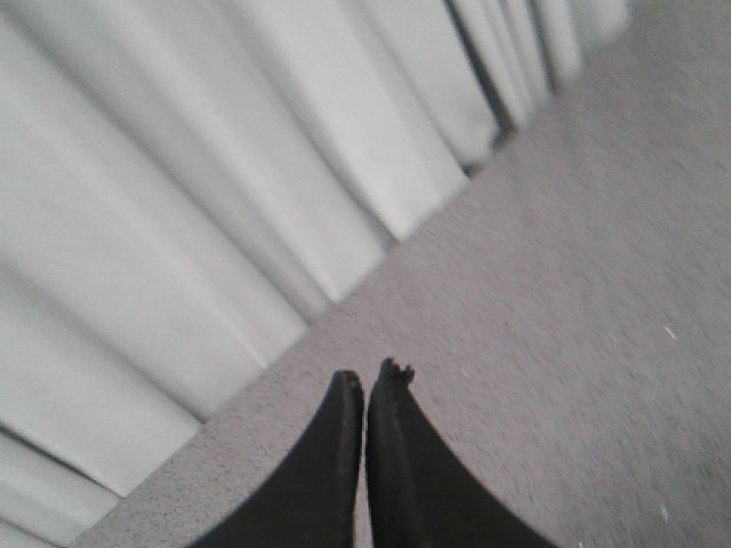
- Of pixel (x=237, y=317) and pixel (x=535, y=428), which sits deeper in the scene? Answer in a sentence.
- In this photo, of pixel (x=237, y=317) and pixel (x=535, y=428), the more distant one is pixel (x=237, y=317).
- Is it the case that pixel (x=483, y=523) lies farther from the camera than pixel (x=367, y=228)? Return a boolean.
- False
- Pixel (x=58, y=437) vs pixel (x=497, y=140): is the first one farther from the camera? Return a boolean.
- False
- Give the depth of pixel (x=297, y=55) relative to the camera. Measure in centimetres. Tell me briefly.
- The camera sees pixel (x=297, y=55) at a depth of 56 cm.
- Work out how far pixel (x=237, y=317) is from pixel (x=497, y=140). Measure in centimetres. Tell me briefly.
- As the crow flies, pixel (x=237, y=317) to pixel (x=497, y=140) is 45 cm.
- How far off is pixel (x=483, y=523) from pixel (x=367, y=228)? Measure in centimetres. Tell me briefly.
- The estimated distance from pixel (x=483, y=523) to pixel (x=367, y=228) is 62 cm.
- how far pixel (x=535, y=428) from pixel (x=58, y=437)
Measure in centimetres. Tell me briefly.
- As the crow flies, pixel (x=535, y=428) to pixel (x=58, y=437) is 43 cm.
